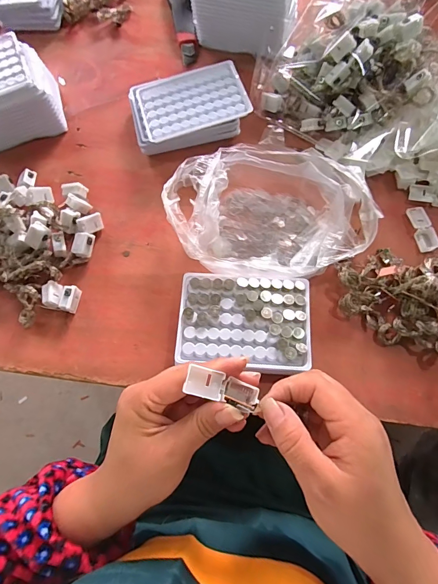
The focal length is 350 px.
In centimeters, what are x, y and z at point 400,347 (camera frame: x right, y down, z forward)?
(18.8, 5.7, 36.1)

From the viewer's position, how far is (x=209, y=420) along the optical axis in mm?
240

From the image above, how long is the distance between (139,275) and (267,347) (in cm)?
16.7

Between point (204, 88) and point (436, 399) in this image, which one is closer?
point (436, 399)

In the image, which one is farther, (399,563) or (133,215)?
(133,215)

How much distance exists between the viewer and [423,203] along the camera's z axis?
423 millimetres

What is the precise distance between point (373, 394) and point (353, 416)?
0.147 meters

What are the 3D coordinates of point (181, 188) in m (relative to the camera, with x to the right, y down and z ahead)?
(-0.042, -0.117, 0.396)

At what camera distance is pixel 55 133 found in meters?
0.472

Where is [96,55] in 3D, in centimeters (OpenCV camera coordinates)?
(-18.5, -35.8, 52.9)

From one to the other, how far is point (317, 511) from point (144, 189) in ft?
1.240

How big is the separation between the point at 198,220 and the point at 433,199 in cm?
28.4

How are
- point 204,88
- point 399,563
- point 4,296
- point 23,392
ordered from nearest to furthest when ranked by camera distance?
point 399,563, point 4,296, point 204,88, point 23,392

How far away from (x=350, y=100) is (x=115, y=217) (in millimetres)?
329

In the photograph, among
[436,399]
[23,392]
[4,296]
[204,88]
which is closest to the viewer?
[436,399]

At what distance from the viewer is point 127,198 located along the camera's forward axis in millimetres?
437

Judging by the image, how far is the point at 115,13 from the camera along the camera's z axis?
539mm

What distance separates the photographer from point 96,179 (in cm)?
44.8

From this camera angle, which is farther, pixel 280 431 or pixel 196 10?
pixel 196 10

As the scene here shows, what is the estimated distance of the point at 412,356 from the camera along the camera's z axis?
35.9 centimetres

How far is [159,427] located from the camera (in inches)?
9.47

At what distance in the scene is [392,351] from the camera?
1.182ft

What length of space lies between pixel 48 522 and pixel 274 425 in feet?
0.556
